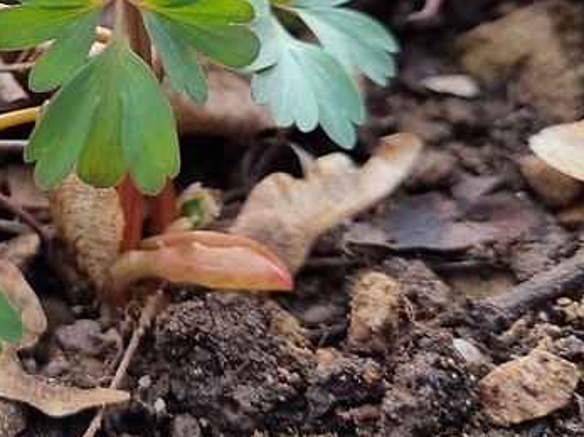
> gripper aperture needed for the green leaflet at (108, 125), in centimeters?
That'd be about 2.4 centimeters.
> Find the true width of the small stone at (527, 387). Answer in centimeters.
The small stone at (527, 387): about 1.0 centimeters.
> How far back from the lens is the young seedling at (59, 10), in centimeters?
About 22.3 centimeters.
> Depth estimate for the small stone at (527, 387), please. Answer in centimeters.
The camera is 22.1 centimeters from the small stone at (527, 387).
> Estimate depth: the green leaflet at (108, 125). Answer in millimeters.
221 millimeters.
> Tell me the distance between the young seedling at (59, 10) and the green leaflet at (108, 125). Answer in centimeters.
Somewhere around 2.0 centimeters.
